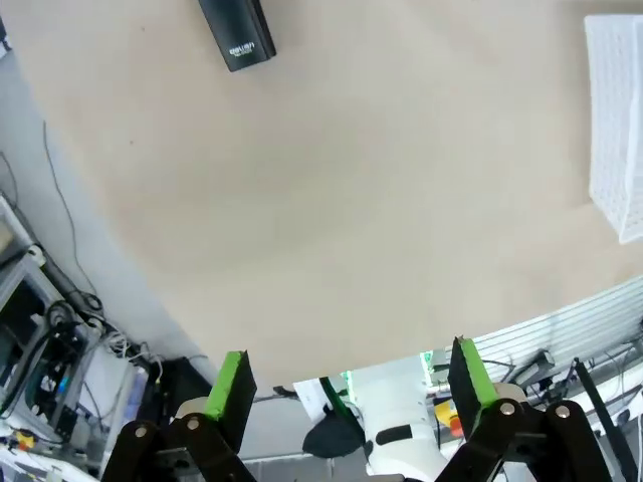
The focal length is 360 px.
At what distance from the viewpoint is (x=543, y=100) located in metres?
0.262

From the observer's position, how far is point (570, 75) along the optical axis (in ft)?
0.804

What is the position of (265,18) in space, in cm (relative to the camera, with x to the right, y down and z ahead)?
(-4.0, -16.3, 22.4)

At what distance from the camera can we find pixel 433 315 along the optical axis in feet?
1.368

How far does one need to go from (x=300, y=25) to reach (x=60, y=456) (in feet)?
6.200

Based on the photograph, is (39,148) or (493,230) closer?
(493,230)

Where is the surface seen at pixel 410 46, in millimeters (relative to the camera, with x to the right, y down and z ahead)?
(66, -149, 239)

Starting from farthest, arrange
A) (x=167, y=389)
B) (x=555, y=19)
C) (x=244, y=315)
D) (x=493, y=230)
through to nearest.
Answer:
(x=167, y=389) → (x=244, y=315) → (x=493, y=230) → (x=555, y=19)

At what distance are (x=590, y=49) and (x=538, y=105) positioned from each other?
80 millimetres

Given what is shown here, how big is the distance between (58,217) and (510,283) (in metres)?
1.648

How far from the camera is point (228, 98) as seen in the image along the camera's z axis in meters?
0.259

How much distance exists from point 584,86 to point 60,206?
168.6 centimetres

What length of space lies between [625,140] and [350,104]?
9.43 inches

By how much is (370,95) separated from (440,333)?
30.9cm

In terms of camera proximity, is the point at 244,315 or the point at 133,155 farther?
the point at 244,315

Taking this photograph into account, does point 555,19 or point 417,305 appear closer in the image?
point 555,19

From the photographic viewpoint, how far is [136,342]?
178.5cm

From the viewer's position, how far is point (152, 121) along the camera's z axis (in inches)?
10.42

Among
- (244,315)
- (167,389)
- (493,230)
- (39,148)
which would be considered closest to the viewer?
(493,230)

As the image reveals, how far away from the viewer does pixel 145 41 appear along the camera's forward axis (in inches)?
8.84

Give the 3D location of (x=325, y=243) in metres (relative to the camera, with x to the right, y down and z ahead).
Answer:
(0.003, -0.003, 0.347)

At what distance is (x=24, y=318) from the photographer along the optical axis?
1.281 metres

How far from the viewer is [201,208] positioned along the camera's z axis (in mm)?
318
